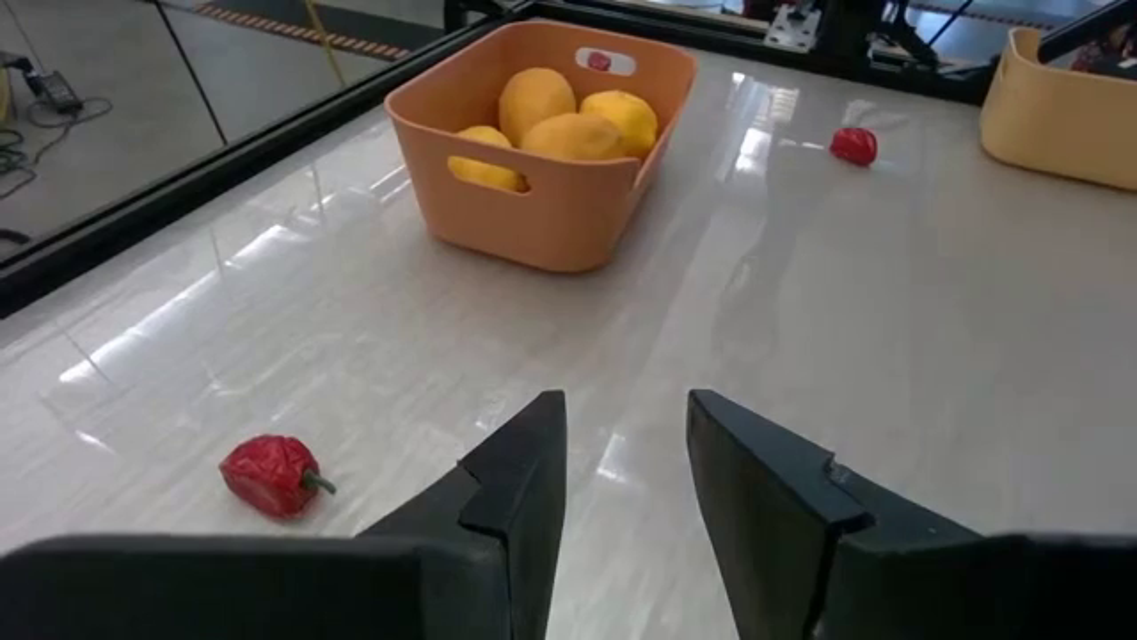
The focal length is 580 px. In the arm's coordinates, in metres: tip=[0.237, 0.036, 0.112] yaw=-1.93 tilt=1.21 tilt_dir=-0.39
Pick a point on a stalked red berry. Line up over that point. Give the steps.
Stalked red berry: at (270, 472)
Where the gripper would land: below the picture
Error right in the picture ≈ -0.115 m
Error up in the picture ≈ 0.056 m
Picture right, in the arm's axes = (cos(yaw), sin(yaw)) = (cos(-1.93), sin(-1.93)) = (-0.352, -0.936)
Picture up, in the arm's axes = (-sin(yaw), cos(yaw)) = (0.936, -0.352)
Move = error right × picture right + error up × picture up = -0.115 × (-0.352, -0.936) + 0.056 × (0.936, -0.352) = (0.093, 0.088) m
Target = tip + move = (0.237, 0.036) + (0.093, 0.088) = (0.330, 0.124) m
Length of the move = √(0.093² + 0.088²) = 0.128 m
Lined up before the move (within 0.02 m)? 0.128 ≥ 0.02, so no
